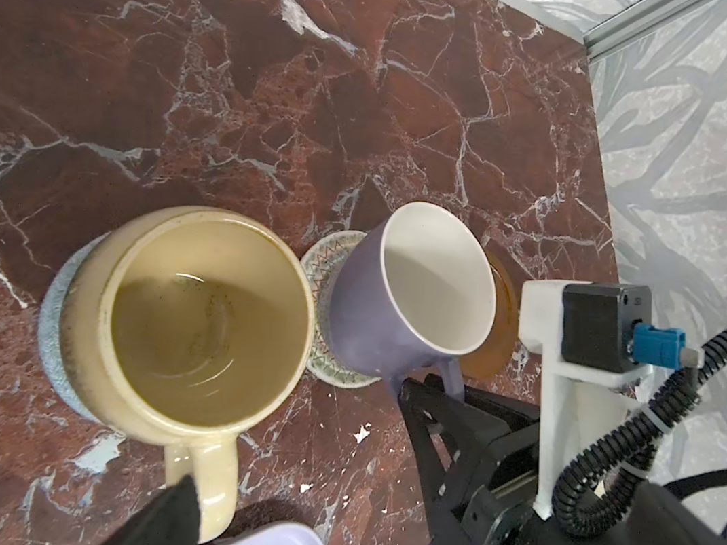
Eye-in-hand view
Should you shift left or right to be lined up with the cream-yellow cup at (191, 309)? Left
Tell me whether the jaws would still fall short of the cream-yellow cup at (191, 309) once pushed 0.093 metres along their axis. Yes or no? Yes
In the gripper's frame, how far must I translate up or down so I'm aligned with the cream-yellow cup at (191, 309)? 0.057 metres down
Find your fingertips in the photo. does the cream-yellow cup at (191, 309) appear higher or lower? Higher
